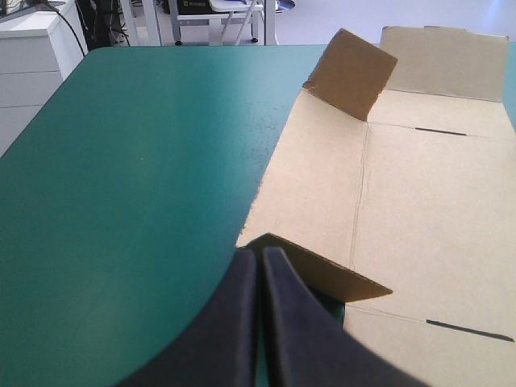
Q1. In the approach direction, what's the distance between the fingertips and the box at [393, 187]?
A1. 29.5cm

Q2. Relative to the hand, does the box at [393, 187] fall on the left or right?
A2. right

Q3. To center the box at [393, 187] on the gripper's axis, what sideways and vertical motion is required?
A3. 14.9cm to the right, then 9.4cm down

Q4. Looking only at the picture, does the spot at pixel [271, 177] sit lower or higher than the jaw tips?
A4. higher

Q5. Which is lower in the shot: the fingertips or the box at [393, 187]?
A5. the fingertips

